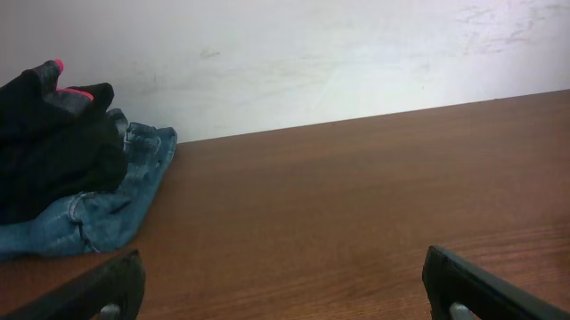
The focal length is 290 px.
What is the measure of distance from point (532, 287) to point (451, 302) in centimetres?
27.5

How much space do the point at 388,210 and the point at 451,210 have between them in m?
0.078

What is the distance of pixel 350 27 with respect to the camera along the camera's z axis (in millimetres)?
562

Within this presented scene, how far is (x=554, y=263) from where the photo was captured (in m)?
0.289

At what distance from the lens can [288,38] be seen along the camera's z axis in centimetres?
55.6

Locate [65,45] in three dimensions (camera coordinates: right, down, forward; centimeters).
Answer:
(-39.4, -20.8, 50.9)

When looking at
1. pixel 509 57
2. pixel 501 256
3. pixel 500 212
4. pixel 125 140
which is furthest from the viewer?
pixel 509 57

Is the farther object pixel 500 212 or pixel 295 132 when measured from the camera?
pixel 295 132

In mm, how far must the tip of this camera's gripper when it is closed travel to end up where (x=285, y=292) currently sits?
217

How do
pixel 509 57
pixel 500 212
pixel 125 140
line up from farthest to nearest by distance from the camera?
1. pixel 509 57
2. pixel 125 140
3. pixel 500 212

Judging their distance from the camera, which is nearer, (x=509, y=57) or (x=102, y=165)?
(x=102, y=165)

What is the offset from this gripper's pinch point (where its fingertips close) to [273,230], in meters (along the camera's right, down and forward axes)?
(-0.015, 0.053, 0.273)

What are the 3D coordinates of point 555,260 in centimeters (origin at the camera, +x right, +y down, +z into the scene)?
(27.4, 10.1, 29.2)

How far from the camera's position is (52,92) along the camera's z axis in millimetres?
375

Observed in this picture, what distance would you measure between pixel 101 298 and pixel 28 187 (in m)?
0.364

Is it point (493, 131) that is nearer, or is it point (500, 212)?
point (500, 212)

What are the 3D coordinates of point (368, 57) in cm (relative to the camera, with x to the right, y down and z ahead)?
(16.9, -21.7, 59.5)

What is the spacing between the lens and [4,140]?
1.045ft

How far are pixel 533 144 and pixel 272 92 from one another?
0.483 metres

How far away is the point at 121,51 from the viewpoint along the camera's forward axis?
0.525 metres

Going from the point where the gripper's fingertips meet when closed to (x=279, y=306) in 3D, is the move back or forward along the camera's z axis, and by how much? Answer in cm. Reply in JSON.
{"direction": "forward", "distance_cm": 18.1}

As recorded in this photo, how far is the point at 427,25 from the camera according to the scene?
0.582 m

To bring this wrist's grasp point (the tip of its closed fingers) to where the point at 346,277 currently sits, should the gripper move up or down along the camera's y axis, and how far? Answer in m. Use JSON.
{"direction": "down", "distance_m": 0.086}

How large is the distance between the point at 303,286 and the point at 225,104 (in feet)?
1.374

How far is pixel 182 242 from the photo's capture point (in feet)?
1.196

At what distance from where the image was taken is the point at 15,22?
1.589ft

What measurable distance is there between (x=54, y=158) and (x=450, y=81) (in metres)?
0.738
